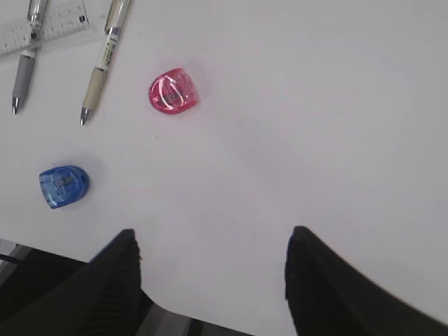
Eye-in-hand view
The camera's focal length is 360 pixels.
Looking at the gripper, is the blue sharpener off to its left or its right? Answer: left
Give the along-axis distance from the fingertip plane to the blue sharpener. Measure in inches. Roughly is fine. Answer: 8 inches
